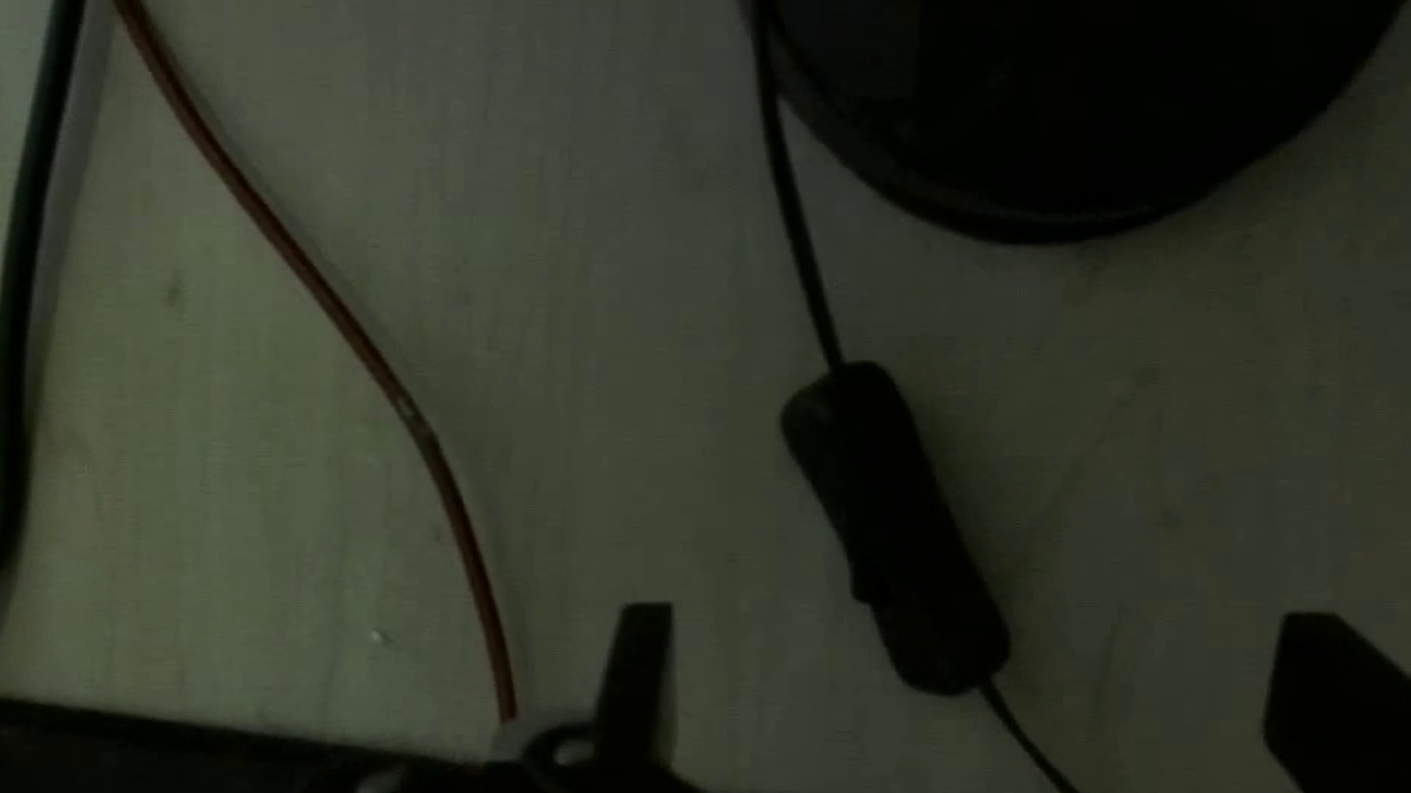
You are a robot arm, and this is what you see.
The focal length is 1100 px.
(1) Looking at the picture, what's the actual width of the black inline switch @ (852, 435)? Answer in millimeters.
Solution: roughly 18 mm
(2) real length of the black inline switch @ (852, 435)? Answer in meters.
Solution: roughly 0.058 m
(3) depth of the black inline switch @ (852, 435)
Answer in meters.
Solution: roughly 0.181 m
